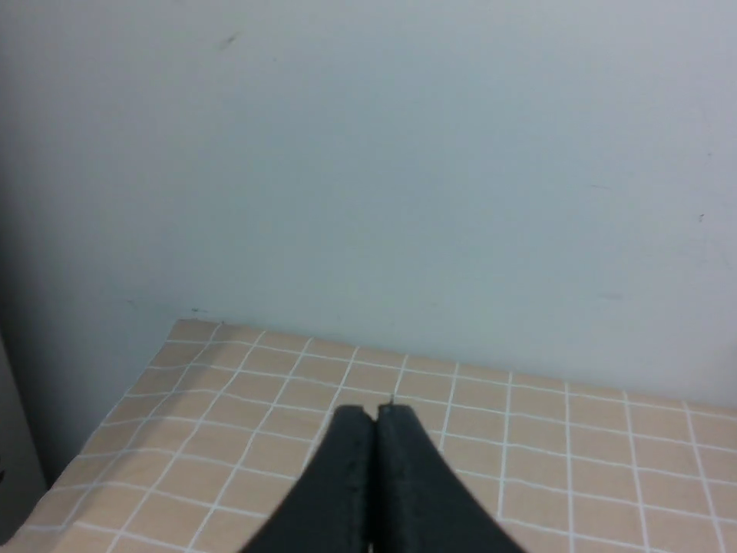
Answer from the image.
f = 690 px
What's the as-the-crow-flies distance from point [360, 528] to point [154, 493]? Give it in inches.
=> 16.6in
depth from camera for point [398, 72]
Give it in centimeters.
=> 51.2cm
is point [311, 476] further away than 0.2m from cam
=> no
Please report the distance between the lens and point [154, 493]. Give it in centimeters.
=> 45.9cm
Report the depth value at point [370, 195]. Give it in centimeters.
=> 56.2cm
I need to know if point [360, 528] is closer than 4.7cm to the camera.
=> no
